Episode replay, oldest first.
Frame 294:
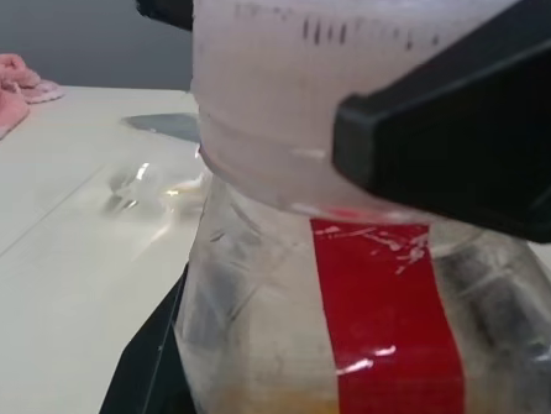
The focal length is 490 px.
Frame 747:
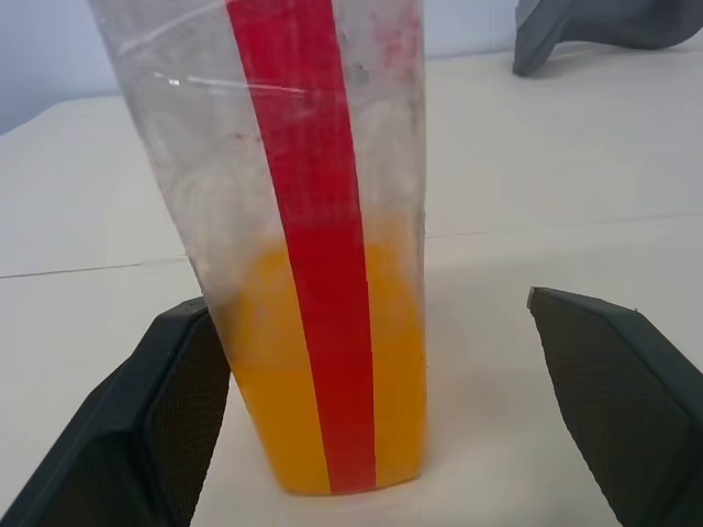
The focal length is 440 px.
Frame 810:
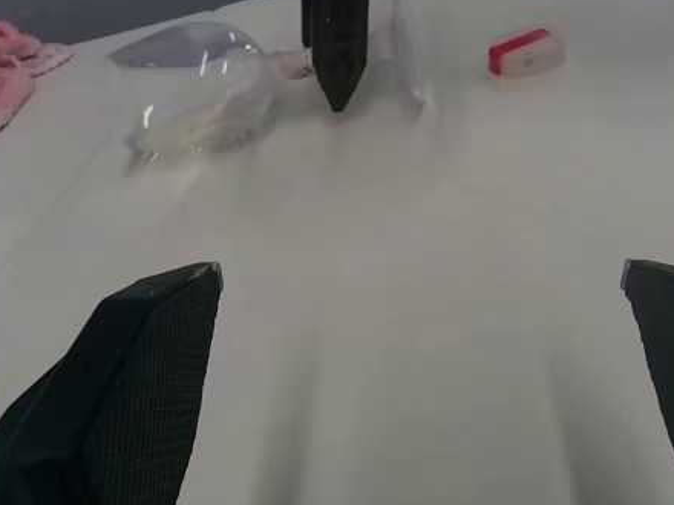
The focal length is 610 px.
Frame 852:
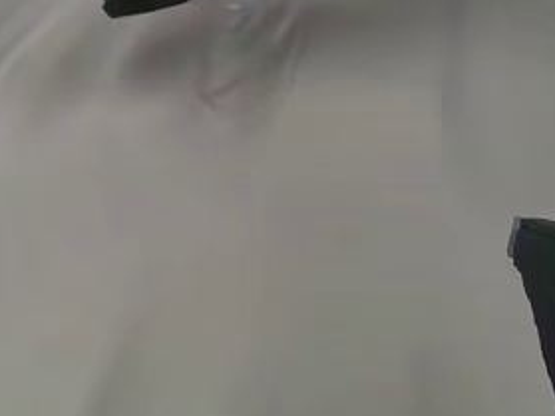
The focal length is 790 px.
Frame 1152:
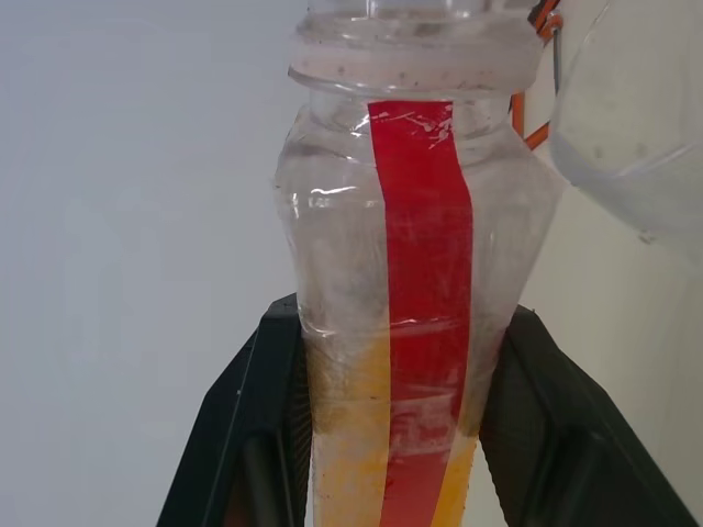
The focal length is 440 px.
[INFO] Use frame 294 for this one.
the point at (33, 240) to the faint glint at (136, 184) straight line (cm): 9.3
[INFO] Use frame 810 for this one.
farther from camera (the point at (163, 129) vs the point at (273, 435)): point at (163, 129)
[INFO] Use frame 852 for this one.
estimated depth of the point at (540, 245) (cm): 10.4
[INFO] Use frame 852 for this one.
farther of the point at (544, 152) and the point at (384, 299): point at (544, 152)
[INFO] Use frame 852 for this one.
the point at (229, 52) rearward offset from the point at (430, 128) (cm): 5.9
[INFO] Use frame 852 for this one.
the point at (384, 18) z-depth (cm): 34.6
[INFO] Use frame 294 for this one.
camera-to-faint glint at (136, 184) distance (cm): 40.7
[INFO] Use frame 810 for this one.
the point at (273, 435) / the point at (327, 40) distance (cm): 19.5
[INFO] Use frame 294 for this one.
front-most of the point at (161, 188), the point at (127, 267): point at (127, 267)
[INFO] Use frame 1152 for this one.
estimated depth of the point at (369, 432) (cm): 7.4
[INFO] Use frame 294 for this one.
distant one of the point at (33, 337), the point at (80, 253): point at (80, 253)
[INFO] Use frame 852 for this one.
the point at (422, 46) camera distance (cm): 32.5
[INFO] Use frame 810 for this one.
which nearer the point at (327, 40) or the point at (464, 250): point at (464, 250)
